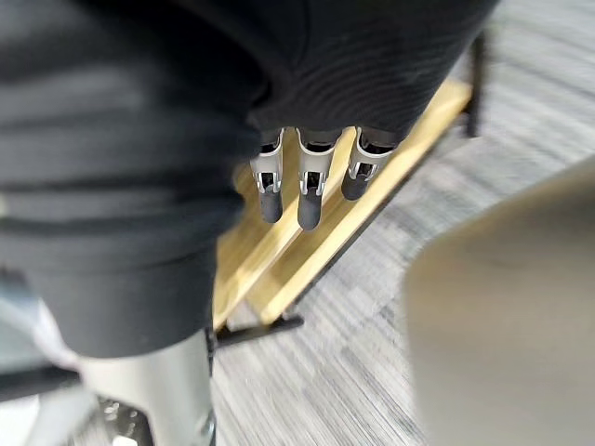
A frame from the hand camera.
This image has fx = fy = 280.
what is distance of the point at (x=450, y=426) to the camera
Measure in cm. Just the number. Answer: 11.1
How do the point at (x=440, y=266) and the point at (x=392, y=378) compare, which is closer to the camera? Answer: point at (x=440, y=266)
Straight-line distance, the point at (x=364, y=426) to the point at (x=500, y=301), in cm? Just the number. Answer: 54.8
